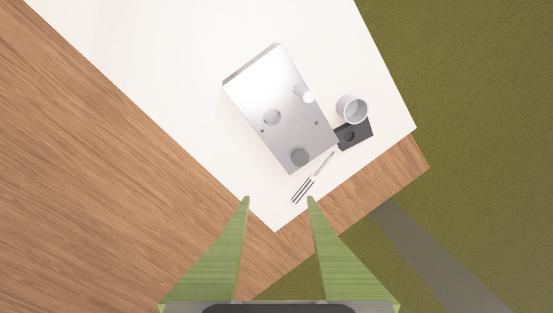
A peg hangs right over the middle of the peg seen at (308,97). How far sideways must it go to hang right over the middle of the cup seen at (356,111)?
Roughly 0.119 metres.
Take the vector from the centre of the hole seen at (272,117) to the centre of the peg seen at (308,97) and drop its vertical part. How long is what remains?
Roughly 0.055 metres.
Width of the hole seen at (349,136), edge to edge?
Roughly 0.021 metres.
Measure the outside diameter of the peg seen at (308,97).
Roughly 0.015 metres.
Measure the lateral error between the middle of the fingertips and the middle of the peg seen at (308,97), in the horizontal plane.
Roughly 0.080 metres.
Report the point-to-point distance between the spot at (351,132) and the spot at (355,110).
Roughly 0.042 metres.
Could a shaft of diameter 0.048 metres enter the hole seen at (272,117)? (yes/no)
No.
